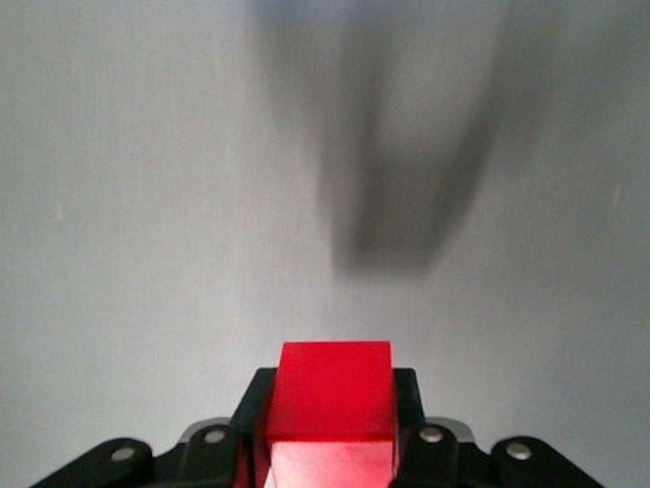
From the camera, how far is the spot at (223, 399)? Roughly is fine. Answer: Looks like 237 millimetres.
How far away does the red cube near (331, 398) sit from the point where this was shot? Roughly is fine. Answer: The red cube near (331, 398) sits about 140 millimetres away.
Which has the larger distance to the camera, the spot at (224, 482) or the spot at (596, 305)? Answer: The spot at (596, 305) is more distant.
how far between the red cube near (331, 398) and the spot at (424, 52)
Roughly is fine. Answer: 104 millimetres or so.
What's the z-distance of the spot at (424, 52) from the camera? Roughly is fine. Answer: About 144 millimetres from the camera.
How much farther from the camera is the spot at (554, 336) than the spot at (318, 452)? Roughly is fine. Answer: Roughly 71 millimetres.
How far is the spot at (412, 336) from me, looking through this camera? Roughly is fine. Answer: 208 millimetres from the camera.
